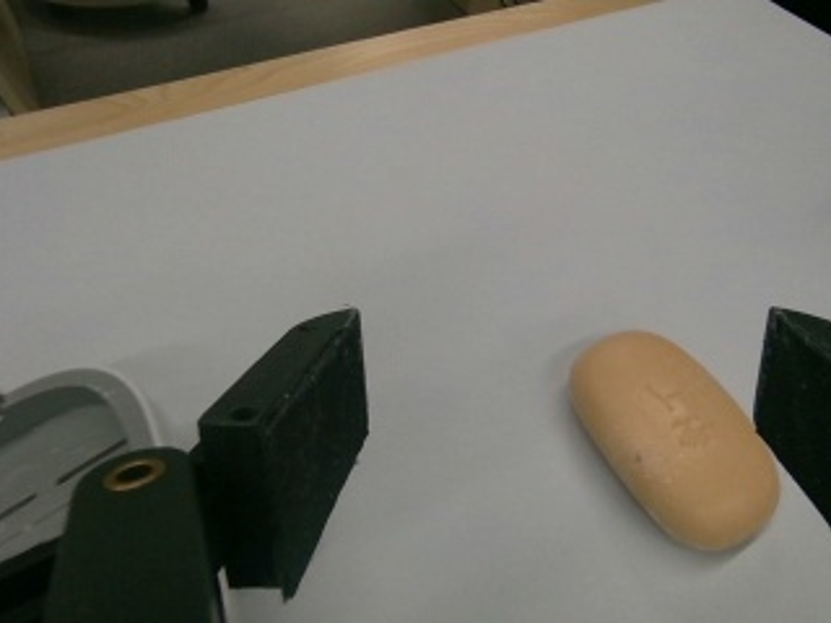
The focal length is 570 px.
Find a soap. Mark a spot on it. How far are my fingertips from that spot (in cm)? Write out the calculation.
Where the fingertips would meet: pixel (549, 349), depth ≈ 11.4 cm
Soap: pixel (671, 437), depth ≈ 20.4 cm
Ahead = object depth − fingertip depth = 20.4 − 11.4 = 9.0 cm
Right of the fingertips ≈ 5.2 cm
Down from the fingertips ≈ 3.8 cm
Straight-line distance = √(ahead² + right² + down²) = √(9.0² + 5.2² + 3.8²) = 11.1 cm
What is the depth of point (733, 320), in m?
0.272
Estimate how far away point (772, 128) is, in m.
0.374
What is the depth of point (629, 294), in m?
0.277
